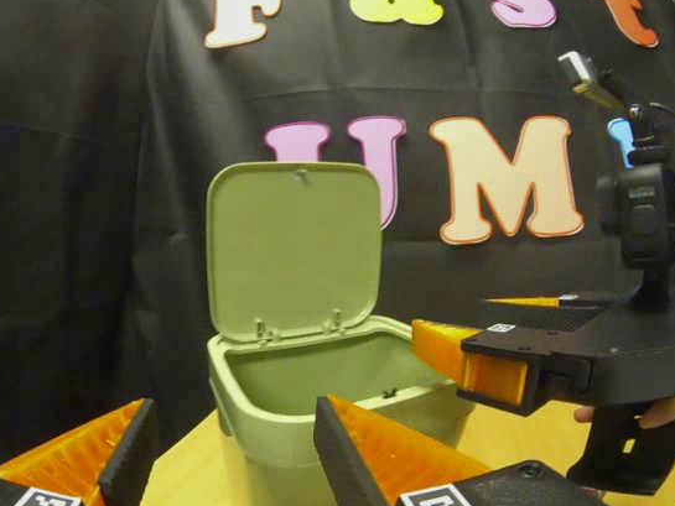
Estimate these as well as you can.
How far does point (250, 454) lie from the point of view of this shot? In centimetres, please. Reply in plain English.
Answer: The z-distance from the camera to point (250, 454) is 24.5 centimetres.
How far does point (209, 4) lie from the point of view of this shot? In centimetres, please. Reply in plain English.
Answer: Seen from the camera, point (209, 4) lies at a depth of 82.8 centimetres.
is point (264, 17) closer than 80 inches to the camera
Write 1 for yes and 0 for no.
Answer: 1
